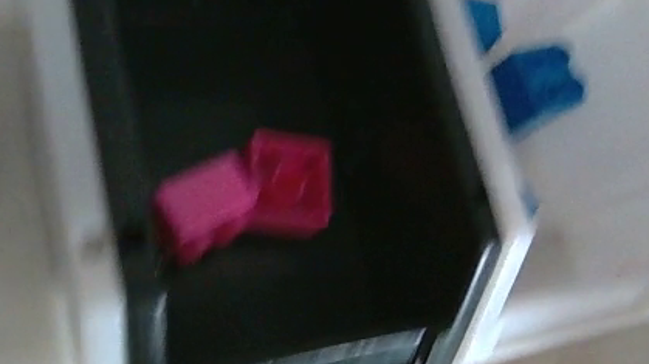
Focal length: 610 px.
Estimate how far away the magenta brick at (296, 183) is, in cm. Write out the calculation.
Physical span ≈ 2.9 cm
Opposite edges: (257, 183), (332, 183)
Span in pixels = 332 − 257 = 75 px
Distance = focal length × physical span ÷ span in pixels = 610 × 2.9 ÷ 75 = 23.6 cm
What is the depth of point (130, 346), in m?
0.158
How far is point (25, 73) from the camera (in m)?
0.231
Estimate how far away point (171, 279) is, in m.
0.231
